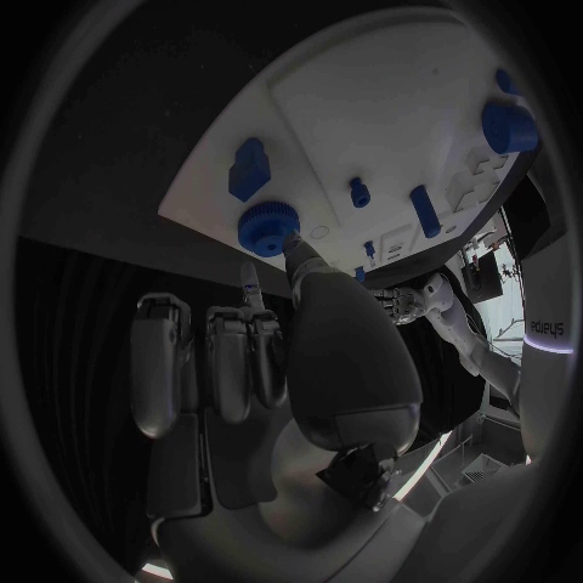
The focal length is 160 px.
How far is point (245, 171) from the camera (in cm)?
7.2
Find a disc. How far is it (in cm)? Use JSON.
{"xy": [269, 226], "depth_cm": 13.3}
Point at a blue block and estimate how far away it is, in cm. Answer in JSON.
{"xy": [249, 168], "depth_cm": 7.1}
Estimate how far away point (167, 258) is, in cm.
16.4
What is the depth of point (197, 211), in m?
0.12
